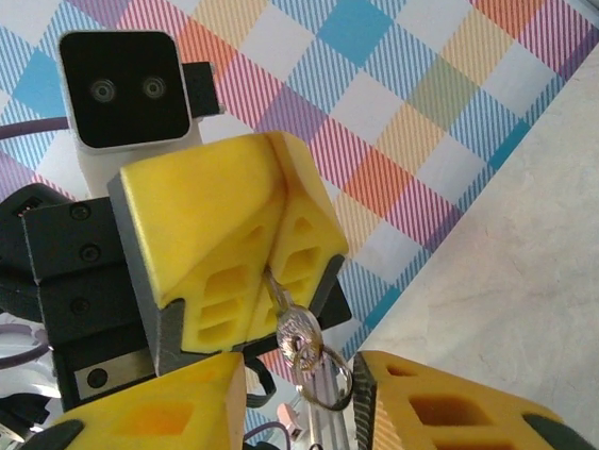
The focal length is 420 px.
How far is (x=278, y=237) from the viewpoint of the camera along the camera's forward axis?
0.288 feet

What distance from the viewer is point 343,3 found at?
24.79 inches

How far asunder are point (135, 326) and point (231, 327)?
0.05 m

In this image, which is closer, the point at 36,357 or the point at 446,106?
the point at 36,357

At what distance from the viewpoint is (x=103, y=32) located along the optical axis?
14.5cm

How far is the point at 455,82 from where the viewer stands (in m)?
0.66

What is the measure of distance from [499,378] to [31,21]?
2.576ft

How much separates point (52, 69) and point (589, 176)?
2.449ft

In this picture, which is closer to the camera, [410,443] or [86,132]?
[410,443]

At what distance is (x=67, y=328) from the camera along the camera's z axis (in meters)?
0.13

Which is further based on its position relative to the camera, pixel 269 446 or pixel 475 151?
pixel 475 151

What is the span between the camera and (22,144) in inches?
26.19

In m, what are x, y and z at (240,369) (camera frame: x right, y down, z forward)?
(-0.012, 0.030, 0.086)

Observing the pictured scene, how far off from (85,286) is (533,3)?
29.72 inches

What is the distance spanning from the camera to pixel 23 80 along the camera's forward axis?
0.64m

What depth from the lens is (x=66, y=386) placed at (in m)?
0.13

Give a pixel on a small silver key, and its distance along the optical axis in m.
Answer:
(296, 327), 0.091 m

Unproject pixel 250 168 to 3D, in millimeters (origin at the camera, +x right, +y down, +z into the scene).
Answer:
(-10, -11, 82)
